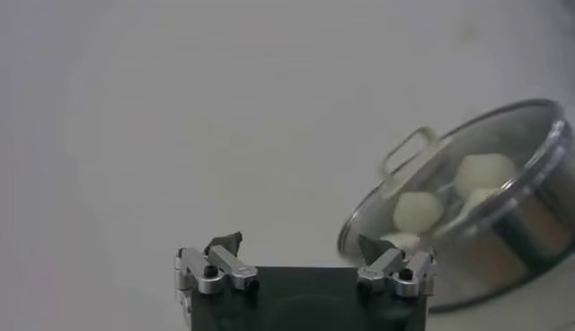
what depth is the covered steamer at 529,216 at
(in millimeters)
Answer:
I'd say 260 millimeters.
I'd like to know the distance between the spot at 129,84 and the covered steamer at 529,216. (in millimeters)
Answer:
Best guess: 697 millimeters.
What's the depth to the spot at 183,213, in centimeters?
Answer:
Somewhere near 63.0 centimeters.
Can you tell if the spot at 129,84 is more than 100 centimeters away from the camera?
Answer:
No.
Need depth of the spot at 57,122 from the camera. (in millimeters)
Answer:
That's 605 millimeters.
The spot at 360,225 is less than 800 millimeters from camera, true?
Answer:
Yes.
